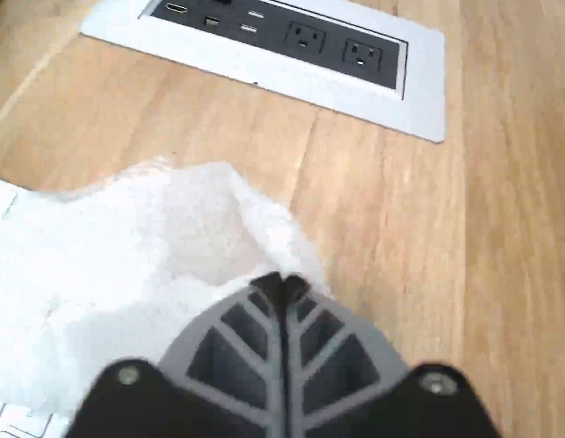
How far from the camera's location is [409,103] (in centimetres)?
28.7

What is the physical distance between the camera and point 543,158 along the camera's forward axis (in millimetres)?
287

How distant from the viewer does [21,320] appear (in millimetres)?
176

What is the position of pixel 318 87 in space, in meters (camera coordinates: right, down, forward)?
(0.024, -0.084, 0.278)

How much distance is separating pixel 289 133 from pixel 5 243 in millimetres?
157

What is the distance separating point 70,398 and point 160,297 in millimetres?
51

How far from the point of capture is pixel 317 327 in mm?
98

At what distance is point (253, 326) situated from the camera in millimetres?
98

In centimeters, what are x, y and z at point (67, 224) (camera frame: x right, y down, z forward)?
(-9.7, 0.3, 19.5)

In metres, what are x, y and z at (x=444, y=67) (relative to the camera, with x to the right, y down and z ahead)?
(0.121, -0.111, 0.313)

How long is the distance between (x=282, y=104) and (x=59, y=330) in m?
0.173

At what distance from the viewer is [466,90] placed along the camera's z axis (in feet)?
1.003

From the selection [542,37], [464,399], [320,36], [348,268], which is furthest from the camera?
[542,37]

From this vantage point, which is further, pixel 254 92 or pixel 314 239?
pixel 254 92

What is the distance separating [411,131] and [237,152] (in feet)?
0.373

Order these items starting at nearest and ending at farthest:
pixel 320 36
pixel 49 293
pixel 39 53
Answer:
pixel 49 293 < pixel 39 53 < pixel 320 36

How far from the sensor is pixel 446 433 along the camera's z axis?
0.065 metres

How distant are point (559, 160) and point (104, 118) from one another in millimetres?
296

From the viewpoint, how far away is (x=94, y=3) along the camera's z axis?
281mm

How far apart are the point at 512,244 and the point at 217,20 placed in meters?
0.240

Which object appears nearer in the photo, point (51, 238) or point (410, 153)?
point (51, 238)

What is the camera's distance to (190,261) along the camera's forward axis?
19.3cm

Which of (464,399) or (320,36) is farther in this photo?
(320,36)
